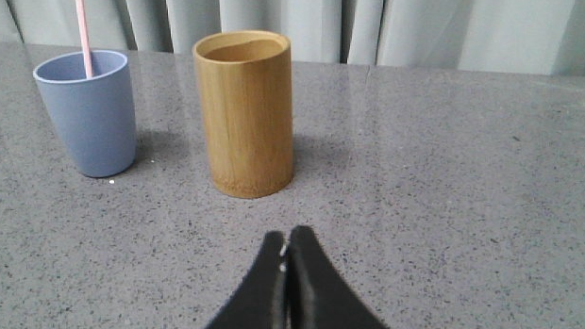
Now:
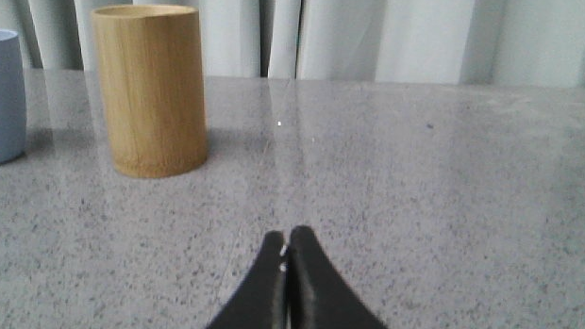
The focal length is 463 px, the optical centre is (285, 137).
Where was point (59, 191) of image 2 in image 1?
[169, 210]
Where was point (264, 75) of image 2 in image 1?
[344, 61]
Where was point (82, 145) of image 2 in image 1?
[183, 153]
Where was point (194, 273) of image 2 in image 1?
hidden
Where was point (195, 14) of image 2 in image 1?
[288, 53]
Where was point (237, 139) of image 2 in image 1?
[320, 149]
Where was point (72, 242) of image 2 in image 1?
[185, 271]
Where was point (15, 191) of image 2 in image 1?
[133, 208]
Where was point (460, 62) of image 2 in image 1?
[556, 52]
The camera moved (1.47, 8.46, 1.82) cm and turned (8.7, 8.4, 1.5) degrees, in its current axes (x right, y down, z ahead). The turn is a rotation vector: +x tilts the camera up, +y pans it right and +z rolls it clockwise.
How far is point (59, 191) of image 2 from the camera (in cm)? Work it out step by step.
Same point in image 1: (169, 210)
Lens distortion: small
Corrected for the turn = (169, 210) rotated by (-8.7, -8.4, -1.5) degrees = (90, 295)
Disparity in y = 295 - 191 = 104 px
Pixels from centre = 295 - 137 = 158 px
Depth = (focal length * move down - pixels from centre * move ahead) / disparity = (463 * 8.46 - 158 * 1.82) / 104 = (3916.98 - 287.56) / 104 = 3629.42 / 104 = 34.9 cm
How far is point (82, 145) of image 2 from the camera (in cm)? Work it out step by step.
Same point in image 1: (183, 153)
Lens distortion: small
Corrected for the turn = (183, 153) rotated by (-8.7, -8.4, -1.5) degrees = (108, 231)
Disparity in y = 231 - 145 = 86 px
Pixels from centre = 231 - 137 = 94 px
Depth = (focal length * move down - pixels from centre * move ahead) / disparity = (463 * 8.46 - 94 * 1.82) / 86 = (3916.98 - 171.08) / 86 = 3745.9 / 86 = 43.6 cm
